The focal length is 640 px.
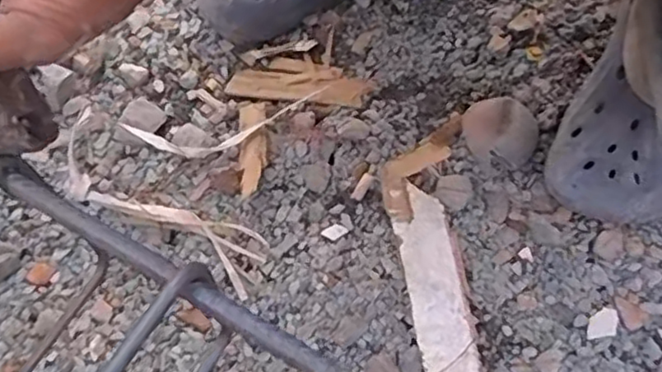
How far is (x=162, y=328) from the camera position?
478 millimetres

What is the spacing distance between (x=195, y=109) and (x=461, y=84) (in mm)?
238

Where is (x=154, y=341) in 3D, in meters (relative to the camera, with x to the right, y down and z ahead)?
(-0.130, 0.114, 0.473)

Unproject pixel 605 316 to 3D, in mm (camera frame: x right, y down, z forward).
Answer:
(192, 91, 450)

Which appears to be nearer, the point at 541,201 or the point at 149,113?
the point at 541,201

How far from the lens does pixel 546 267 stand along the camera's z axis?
1.555 feet

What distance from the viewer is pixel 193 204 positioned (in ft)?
1.726

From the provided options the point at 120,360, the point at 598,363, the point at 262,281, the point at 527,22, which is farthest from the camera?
the point at 527,22

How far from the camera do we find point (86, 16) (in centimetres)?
27.0

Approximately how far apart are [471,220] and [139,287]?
263mm

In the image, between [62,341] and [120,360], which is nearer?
[120,360]

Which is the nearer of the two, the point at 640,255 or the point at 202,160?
the point at 640,255

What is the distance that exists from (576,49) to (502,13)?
0.239 feet

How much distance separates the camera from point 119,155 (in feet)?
1.823

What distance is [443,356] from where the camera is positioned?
1.442ft

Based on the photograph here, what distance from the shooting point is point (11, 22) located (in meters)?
0.257

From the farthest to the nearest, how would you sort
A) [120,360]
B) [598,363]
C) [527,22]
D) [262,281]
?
[527,22] > [262,281] > [598,363] > [120,360]

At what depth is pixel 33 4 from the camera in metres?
0.260

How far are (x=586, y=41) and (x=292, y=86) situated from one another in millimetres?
263

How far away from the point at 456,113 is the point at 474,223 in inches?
4.06

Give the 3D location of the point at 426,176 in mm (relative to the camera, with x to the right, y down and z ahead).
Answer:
(77, -8, 517)

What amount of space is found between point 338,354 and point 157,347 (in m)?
0.133

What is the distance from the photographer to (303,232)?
513 millimetres
